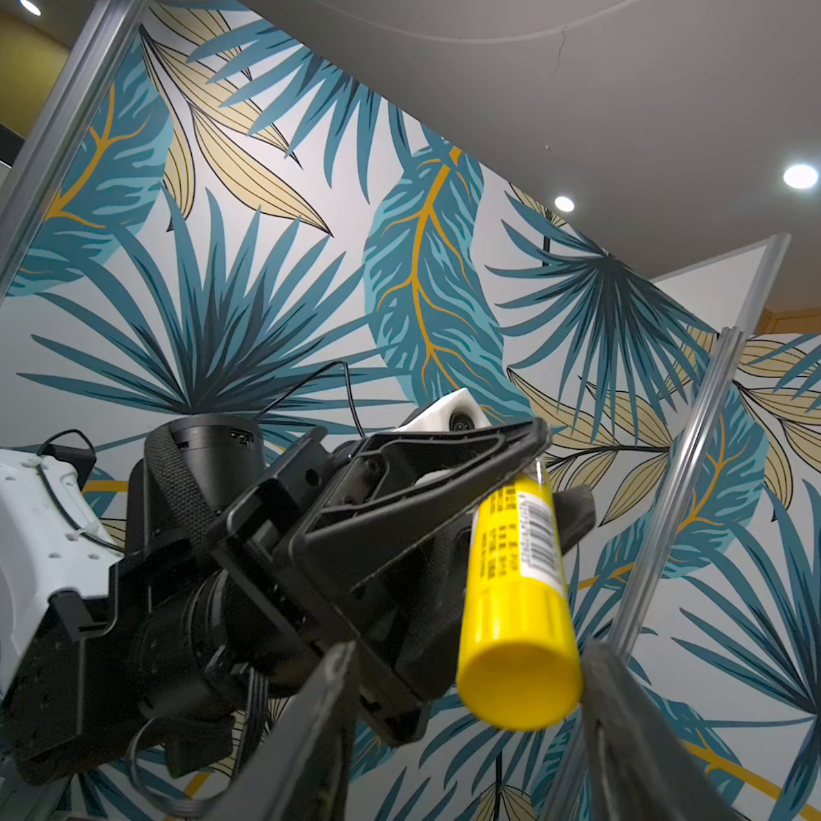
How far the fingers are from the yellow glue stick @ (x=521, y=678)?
Measured from the fingertips, the yellow glue stick @ (x=521, y=678) is 0.4 in away.

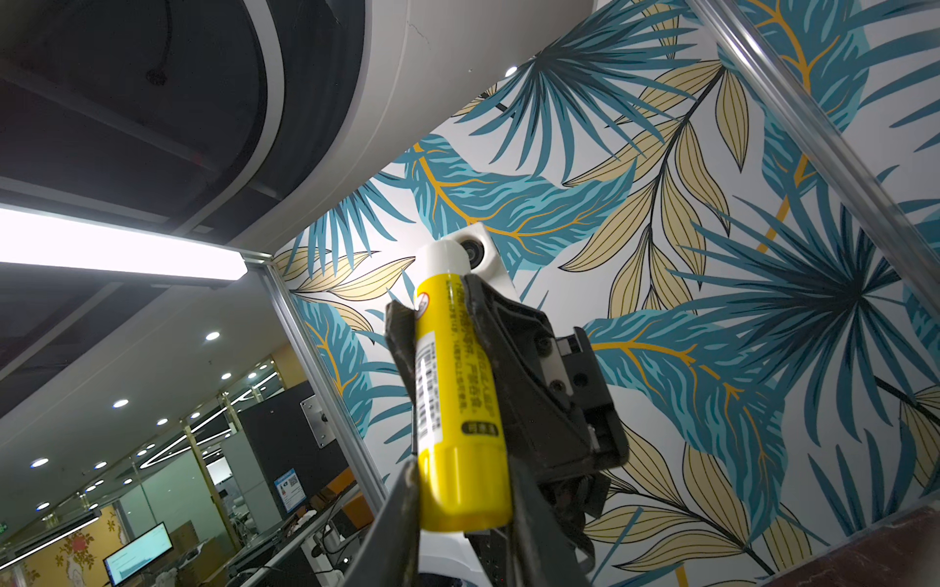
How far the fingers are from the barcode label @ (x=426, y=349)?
Measured from the fingertips, the barcode label @ (x=426, y=349) is 1.4 in away.

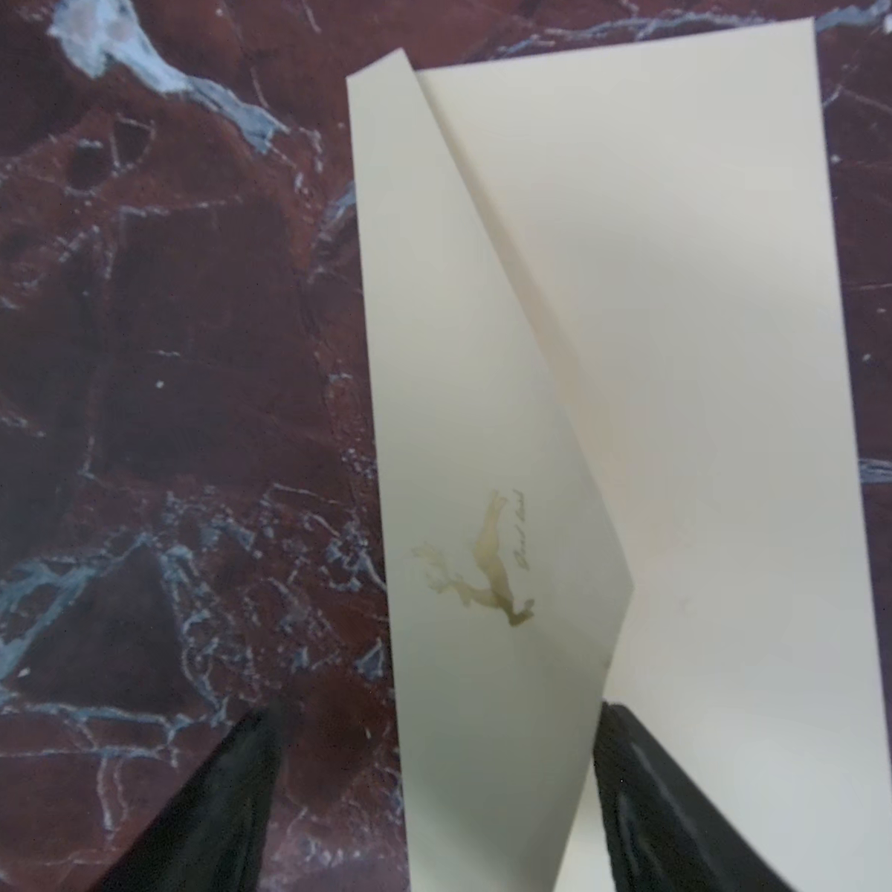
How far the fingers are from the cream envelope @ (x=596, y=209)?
Measured from the fingertips, the cream envelope @ (x=596, y=209) is 4.4 in away.

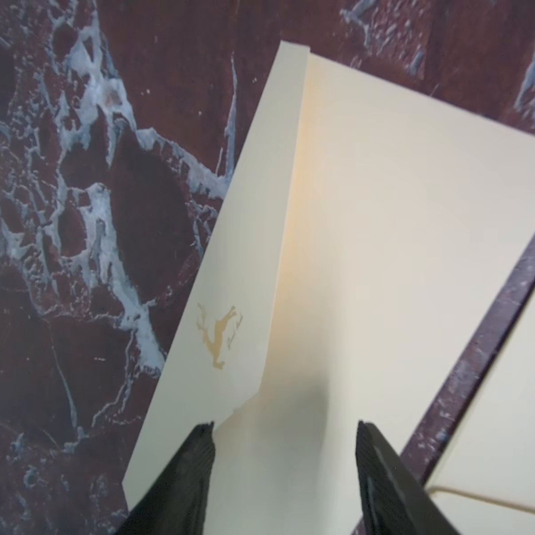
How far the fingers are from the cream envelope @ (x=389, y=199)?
Measured from the fingertips, the cream envelope @ (x=389, y=199) is 3.4 in away.

